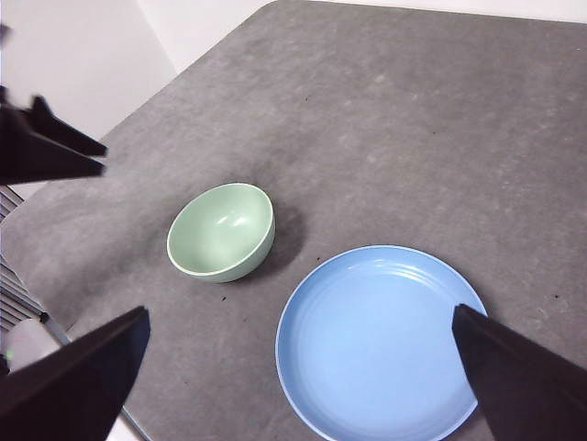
Operator: Say how far the tool tip is from the blue plate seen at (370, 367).
Robot: About 29.7 centimetres
Operator: Lateral shift needed to align the end effector with the green bowl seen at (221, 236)?
Robot: 10.7 centimetres left
Operator: How far in front of the end effector tip, along its axis, is the green bowl?
Robot: About 40.8 centimetres
